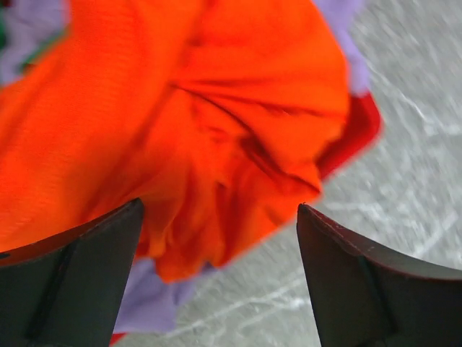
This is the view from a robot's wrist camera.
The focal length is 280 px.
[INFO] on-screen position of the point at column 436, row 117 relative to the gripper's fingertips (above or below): Above
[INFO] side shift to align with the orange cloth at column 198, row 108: Left 0.014 metres
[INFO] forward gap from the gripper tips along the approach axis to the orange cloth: 0.057 metres
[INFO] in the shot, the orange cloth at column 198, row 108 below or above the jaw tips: Above
